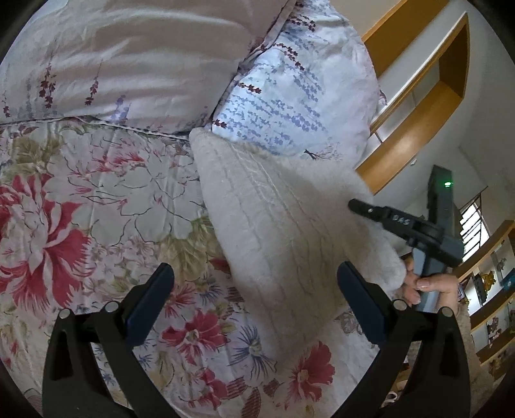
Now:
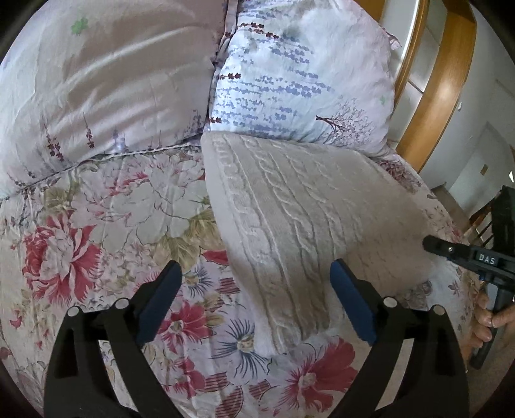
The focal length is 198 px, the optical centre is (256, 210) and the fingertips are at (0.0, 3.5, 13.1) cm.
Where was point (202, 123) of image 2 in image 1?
[204, 122]
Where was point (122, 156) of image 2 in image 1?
[114, 127]
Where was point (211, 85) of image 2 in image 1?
[227, 88]
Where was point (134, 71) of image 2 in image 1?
[176, 41]
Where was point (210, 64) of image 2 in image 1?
[236, 67]
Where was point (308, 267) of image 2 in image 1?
[303, 281]
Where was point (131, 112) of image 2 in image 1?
[152, 83]
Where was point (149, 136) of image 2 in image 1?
[154, 117]
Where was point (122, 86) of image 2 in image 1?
[157, 51]
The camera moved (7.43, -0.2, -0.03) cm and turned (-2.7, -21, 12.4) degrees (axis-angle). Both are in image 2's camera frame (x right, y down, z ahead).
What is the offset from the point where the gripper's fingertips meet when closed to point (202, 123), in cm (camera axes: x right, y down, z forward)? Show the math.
Same point in image 1: (204, 122)
Lens distortion: small
Corrected for the turn = (204, 122) rotated by (2.7, 21, -12.4) degrees = (259, 120)
Disparity in x = 259 − 202 = 57 px
Pixels from centre = 259 − 256 = 3 px
Depth = (focal length × move right − pixels from centre × move ahead) / disparity = (198 × 7.43 − 3 × (-0.03)) / 57 = (1471.14 − (-0.09)) / 57 = 1471.23 / 57 = 25.8 cm
Right of the camera ≈ -7.8 cm
Down from the camera ≈ -12.4 cm
Offset = (right, down, depth) − fingertips = (-7.8, -12.4, 25.8) − (0.0, 3.5, 13.1) = (-7.8, -15.9, 12.7) cm
Between the fingers? no
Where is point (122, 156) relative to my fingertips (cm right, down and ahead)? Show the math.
Same point in image 1: (114, 127)
Lens distortion: large, but it mostly cancels out here
Corrected for the turn = (114, 127) rotated by (2.7, 21, -12.4) degrees = (190, 152)
Disparity in x = 190 − 122 = 68 px
Pixels from centre = 190 − 256 = -66 px
Depth = (focal length × move right − pixels from centre × move ahead) / disparity = (198 × 7.43 − (-66) × (-0.03)) / 68 = (1471.14 − 1.98) / 68 = 1469.16 / 68 = 21.6 cm
Right of the camera ≈ -18.1 cm
Down from the camera ≈ -7.3 cm
Offset = (right, down, depth) − fingertips = (-18.1, -7.3, 21.6) − (0.0, 3.5, 13.1) = (-18.1, -10.8, 8.5) cm
Between the fingers? no
